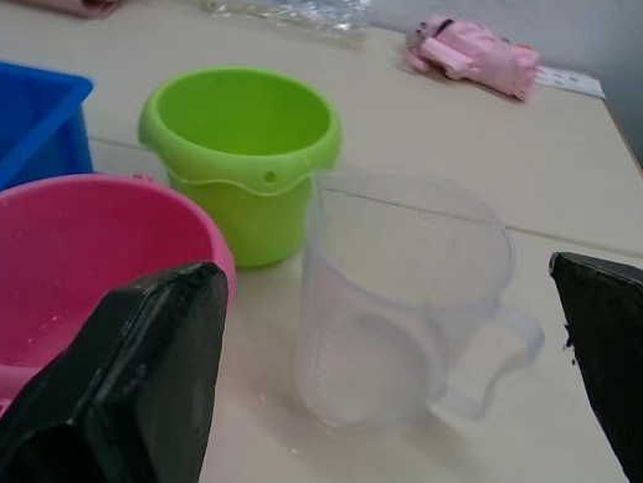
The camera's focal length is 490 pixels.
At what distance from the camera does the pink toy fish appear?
60.5 cm
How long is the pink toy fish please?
17.0 cm
